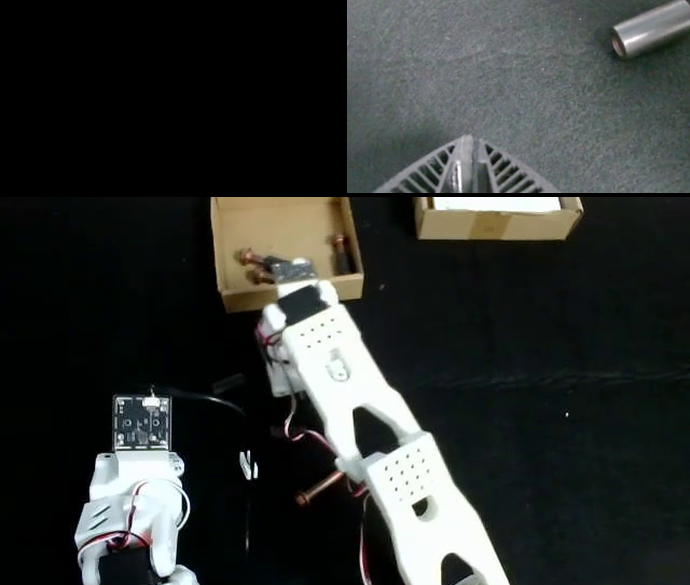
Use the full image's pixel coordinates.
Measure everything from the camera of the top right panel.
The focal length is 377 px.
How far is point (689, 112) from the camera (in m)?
0.166
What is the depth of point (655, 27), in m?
0.171
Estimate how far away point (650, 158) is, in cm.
16.3
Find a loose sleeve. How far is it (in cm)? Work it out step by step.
Position in the image: (653, 28)
Opposite edges: (645, 12), (660, 45)
Size in pixels = √((660 − 645)² + (45 − 12)²) = 36 px
Actual size ≈ 1.7 cm
Depth = focal length × actual size ÷ size in pixels = 377 × 1.7 ÷ 36 = 17.8 cm
